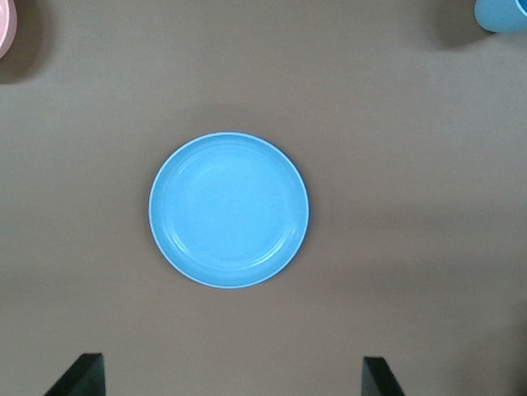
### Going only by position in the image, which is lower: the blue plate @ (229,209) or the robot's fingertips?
The robot's fingertips are lower in the image.

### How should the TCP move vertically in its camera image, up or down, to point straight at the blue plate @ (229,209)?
Needs to go up.

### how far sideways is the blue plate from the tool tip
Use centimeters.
It's 3.3cm to the left.

